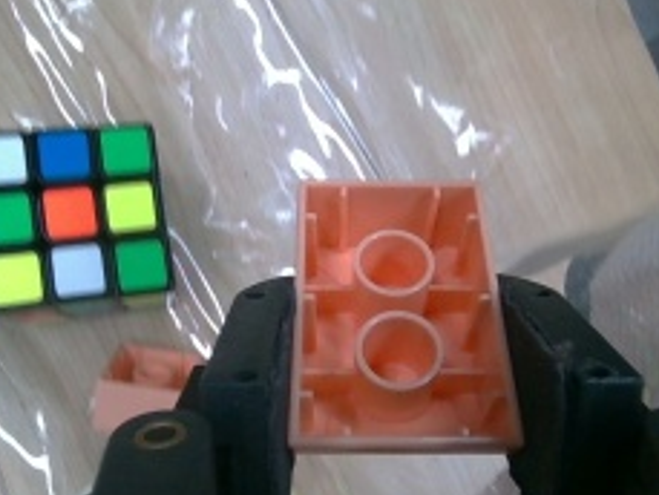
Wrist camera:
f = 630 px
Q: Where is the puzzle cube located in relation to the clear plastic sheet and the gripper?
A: The puzzle cube is on the clear plastic sheet, to the left of the gripper.
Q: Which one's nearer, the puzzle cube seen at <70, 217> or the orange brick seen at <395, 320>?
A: the orange brick
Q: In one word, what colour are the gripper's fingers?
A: Black
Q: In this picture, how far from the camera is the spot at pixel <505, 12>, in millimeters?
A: ~316 mm
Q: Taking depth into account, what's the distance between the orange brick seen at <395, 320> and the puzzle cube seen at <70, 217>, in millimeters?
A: ~136 mm
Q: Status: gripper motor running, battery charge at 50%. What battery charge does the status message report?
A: 50%
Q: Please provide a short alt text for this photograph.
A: A gripper holds a toy brick with its hollow underside facing the camera, above a wooden surface covered with clear plastic.
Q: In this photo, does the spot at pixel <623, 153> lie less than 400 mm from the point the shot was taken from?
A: yes
